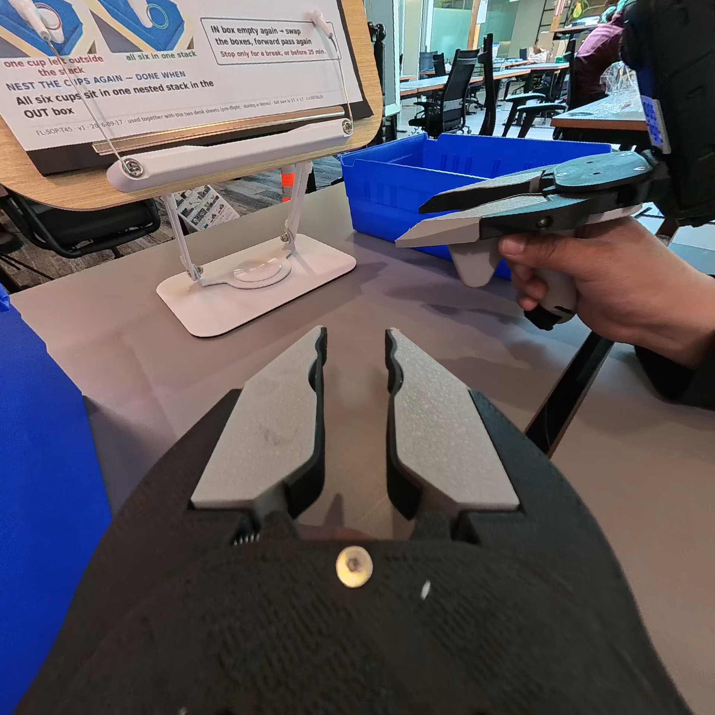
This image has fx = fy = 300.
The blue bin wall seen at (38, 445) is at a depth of 14.3 centimetres.
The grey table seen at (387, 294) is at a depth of 34.9 centimetres.
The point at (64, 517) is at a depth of 13.3 centimetres.
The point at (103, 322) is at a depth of 34.2 centimetres.
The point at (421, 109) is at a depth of 437.4 centimetres.
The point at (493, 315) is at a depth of 30.8 centimetres.
